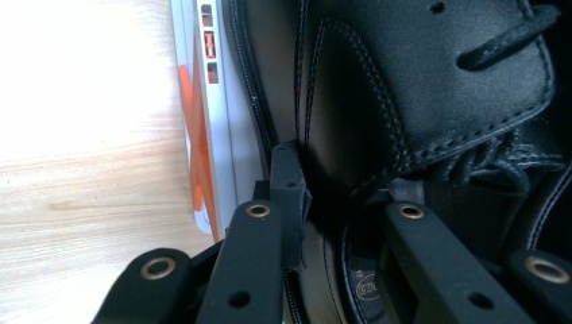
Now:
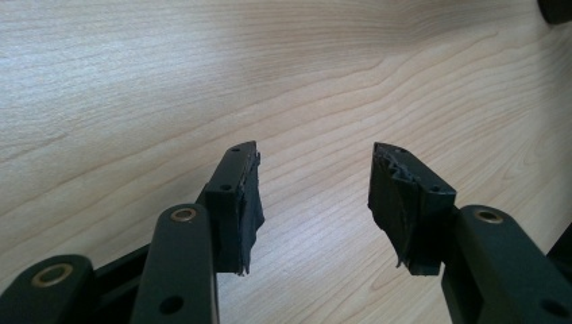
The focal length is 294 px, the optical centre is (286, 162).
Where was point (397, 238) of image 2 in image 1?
on the gripper
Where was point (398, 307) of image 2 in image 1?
out of view
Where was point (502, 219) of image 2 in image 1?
on the gripper
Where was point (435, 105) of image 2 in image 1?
hidden
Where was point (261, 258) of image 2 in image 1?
out of view
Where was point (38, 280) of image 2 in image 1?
on the gripper
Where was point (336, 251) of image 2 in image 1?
out of view
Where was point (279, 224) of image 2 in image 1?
out of view
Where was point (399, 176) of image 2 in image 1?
on the gripper
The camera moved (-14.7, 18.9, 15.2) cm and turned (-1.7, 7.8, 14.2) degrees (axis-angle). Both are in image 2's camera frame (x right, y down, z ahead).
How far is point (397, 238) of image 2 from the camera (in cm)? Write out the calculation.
Same point in image 1: it moves with the camera, so can't triangulate
Depth by eye ≈ 8.4 cm
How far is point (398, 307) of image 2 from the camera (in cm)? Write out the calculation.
Same point in image 1: out of view, so can't triangulate
Depth by eye ≈ 19.5 cm
